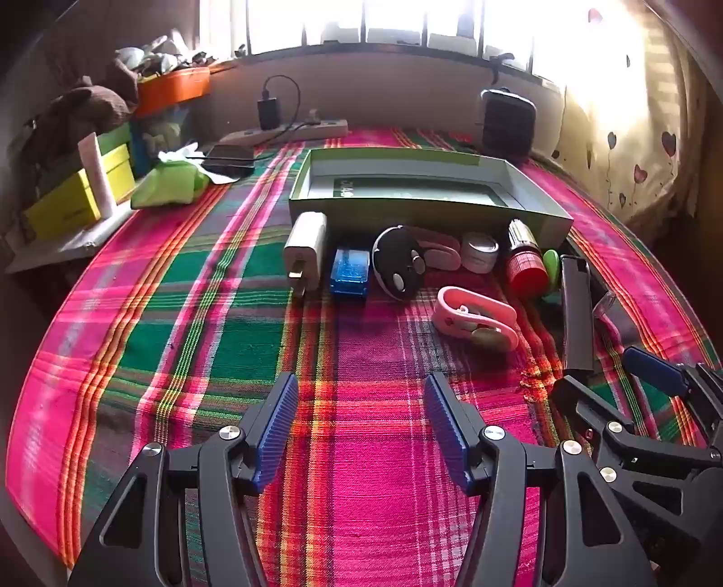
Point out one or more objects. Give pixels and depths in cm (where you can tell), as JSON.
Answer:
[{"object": "green cloth", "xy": [173, 185], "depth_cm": 24.6}, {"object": "empty green box", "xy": [424, 213], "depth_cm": 18.4}, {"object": "red-capped bottle", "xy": [523, 265], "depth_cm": 15.1}, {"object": "pink clip", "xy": [474, 319], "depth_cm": 13.2}, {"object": "orange tray", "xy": [173, 90]}, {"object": "blue case", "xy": [349, 270], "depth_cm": 15.8}]

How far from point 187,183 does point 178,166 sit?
0.024 m

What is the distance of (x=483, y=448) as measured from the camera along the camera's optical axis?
6.8 centimetres

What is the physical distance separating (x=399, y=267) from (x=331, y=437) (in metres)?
0.097

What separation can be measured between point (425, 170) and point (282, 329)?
0.255 metres

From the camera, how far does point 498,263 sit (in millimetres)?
190

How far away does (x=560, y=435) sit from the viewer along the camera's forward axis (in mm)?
101

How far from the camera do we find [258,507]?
8.5 centimetres

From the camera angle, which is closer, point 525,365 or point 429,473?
point 429,473

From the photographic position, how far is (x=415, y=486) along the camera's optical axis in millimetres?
93

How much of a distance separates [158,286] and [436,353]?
0.202 meters

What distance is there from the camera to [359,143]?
41.3 cm

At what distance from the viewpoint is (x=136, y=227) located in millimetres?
244

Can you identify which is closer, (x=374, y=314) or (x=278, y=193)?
(x=374, y=314)

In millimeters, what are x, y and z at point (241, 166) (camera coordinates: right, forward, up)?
(-154, 305, 182)

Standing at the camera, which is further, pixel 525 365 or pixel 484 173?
pixel 484 173

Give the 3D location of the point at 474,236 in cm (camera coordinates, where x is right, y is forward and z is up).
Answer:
(8.1, 18.2, 5.0)

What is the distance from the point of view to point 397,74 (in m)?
0.466
